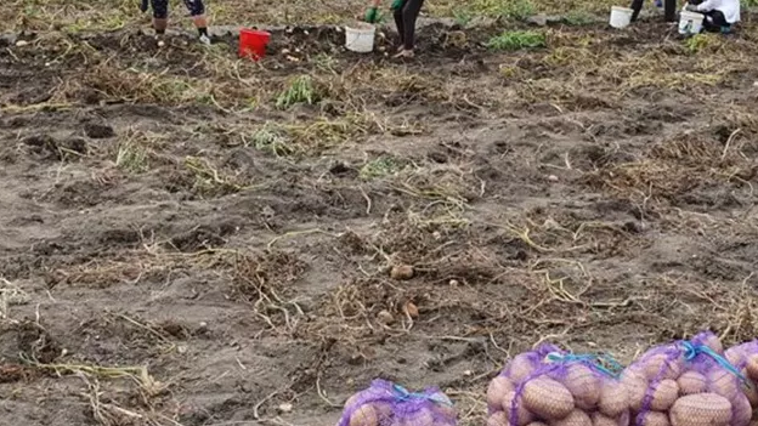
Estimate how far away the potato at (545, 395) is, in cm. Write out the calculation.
Edge pixels: (521, 398), (574, 398)
Physical size ~ 12.9 cm
Apparent size = 574 - 521 = 53 px
Focal length ~ 970 px
Distance from the camera = focal length * physical size / apparent size = 970 * 12.9 / 53 = 236.1 cm
